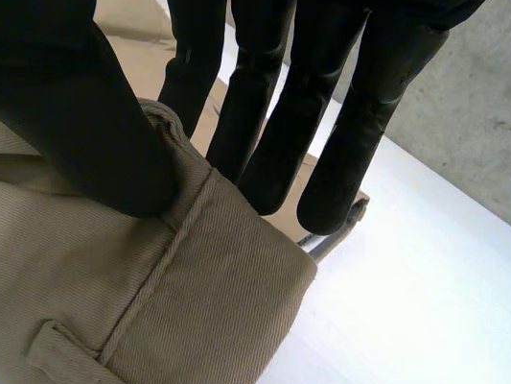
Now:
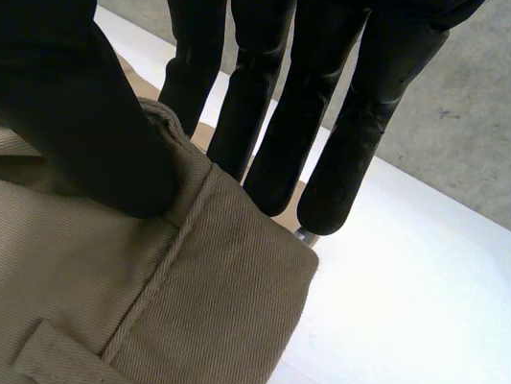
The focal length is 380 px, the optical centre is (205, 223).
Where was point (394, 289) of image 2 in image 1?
[416, 291]
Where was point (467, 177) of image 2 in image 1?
out of view
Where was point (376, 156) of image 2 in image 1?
[418, 160]
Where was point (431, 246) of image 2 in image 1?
[461, 256]
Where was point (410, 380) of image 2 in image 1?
[418, 377]
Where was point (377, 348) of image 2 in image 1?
[390, 343]
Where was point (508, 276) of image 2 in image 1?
out of view
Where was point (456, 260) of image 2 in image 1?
[485, 274]
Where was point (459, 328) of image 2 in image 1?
[476, 339]
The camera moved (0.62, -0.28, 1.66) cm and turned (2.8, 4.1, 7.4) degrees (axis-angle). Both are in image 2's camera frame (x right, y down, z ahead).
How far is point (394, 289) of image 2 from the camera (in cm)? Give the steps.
In image 1: (416, 291)
Lens distortion: small
Without the rotation = (416, 291) rotated by (-2.8, -4.1, -7.4) degrees = (391, 282)
Parallax in y = 282 - 289 = -7 px, too small to triangulate
Depth: about 30.7 cm
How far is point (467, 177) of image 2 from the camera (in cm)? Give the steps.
In image 1: out of view, so can't triangulate
Depth: about 60.9 cm
